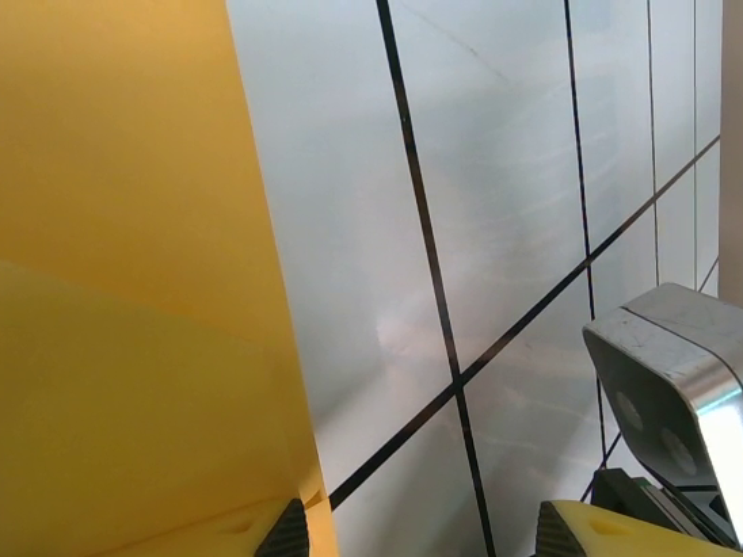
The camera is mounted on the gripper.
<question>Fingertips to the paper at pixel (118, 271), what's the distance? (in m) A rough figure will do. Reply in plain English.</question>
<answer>It's 0.06 m.</answer>
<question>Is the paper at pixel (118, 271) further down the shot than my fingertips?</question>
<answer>No.</answer>
